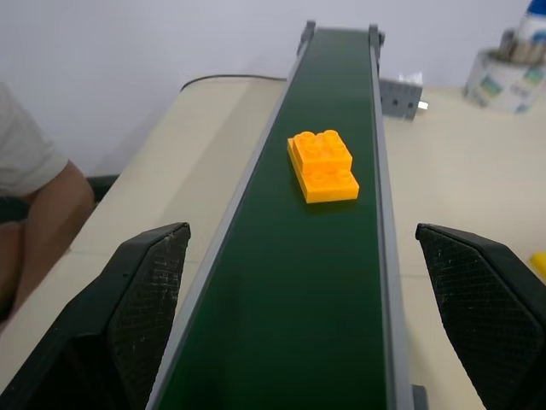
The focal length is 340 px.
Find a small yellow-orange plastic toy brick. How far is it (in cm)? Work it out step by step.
Position in the image: (321, 158)
Opposite edges: (297, 176), (351, 158)
Size in the image = sqrt((351 - 297)^2 + (176 - 158)^2) = 57 px
Actual size: about 3.3 cm
Depth = focal length * actual size / size in the image = 340 * 3.3 / 57 = 19.7 cm
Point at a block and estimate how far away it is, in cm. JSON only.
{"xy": [328, 183], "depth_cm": 19.4}
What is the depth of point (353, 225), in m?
0.180
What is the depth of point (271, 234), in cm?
17.6
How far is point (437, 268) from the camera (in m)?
0.093
